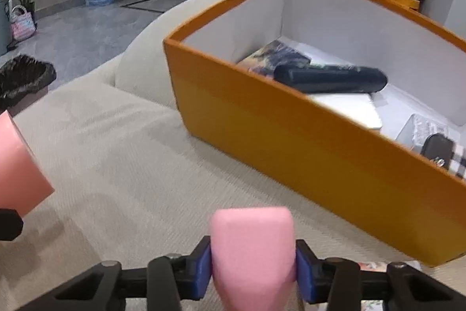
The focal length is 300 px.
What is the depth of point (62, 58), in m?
1.23
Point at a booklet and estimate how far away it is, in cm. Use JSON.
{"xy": [272, 57], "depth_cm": 32.9}
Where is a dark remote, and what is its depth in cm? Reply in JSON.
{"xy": [331, 77], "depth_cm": 29.2}
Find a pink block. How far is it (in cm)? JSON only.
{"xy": [252, 256], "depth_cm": 12.1}
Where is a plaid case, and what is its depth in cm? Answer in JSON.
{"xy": [453, 158], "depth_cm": 22.5}
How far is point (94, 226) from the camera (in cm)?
19.9
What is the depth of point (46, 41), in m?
1.39
